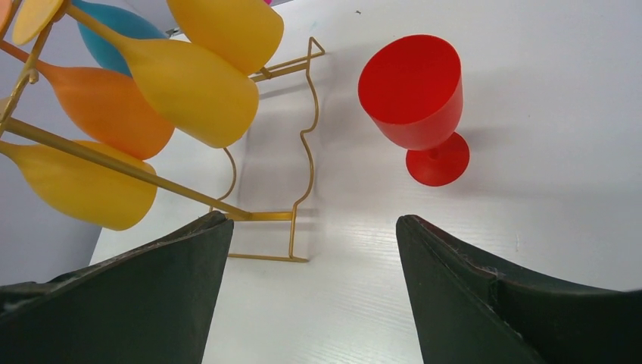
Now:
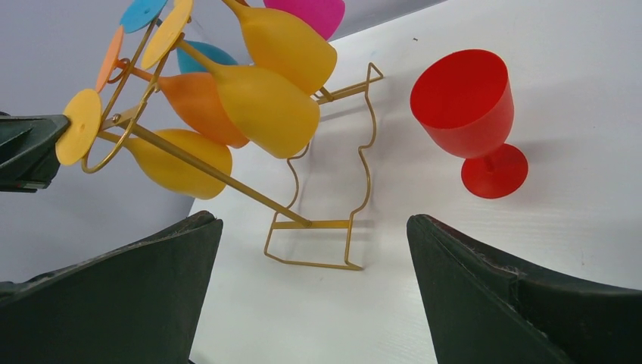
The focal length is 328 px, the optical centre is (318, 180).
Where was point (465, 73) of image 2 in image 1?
[415, 60]
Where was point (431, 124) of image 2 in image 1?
[381, 118]
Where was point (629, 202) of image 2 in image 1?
[556, 190]
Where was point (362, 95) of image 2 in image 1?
[303, 72]
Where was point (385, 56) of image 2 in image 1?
[327, 29]
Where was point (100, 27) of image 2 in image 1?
out of view
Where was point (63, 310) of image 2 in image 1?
on the gripper
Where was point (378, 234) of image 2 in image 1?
[323, 224]
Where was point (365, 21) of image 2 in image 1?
out of view
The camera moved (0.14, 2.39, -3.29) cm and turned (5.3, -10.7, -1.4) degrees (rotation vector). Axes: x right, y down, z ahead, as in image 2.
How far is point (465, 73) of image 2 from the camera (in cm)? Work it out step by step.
In image 1: (415, 60)
Lens distortion: small
With the camera's turn undone = (415, 60) rotated by (-5.3, 10.7, 1.4) degrees = (485, 89)
Parallax in x = 485 - 465 = 20 px
Pixels from centre = 485 - 318 = 167 px
Depth = (focal length * move right - pixels from centre * move ahead) / parallax = (328 * 0.14 - 167 * (-3.29)) / 20 = (45.92 - (-549.43)) / 20 = 595.35 / 20 = 29.8 cm
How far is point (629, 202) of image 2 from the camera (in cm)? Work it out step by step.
In image 1: (556, 190)
Lens distortion: small
With the camera's turn undone = (556, 190) rotated by (-5.3, 10.7, 1.4) degrees = (668, 233)
Parallax in x = 668 - 629 = 39 px
Pixels from centre = 668 - 318 = 350 px
Depth = (focal length * move right - pixels from centre * move ahead) / parallax = (328 * 0.14 - 350 * (-3.29)) / 39 = (45.92 - (-1151.5)) / 39 = 1197.42 / 39 = 30.7 cm
